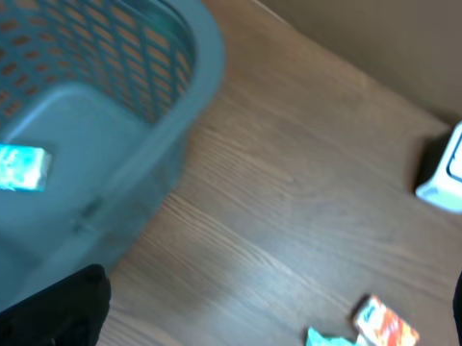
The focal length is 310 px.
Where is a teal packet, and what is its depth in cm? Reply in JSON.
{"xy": [11, 166], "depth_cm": 38.7}
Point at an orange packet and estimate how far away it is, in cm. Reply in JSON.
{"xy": [381, 326], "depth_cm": 43.1}
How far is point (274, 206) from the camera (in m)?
0.49
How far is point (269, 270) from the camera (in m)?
0.46
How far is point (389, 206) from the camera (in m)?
0.52
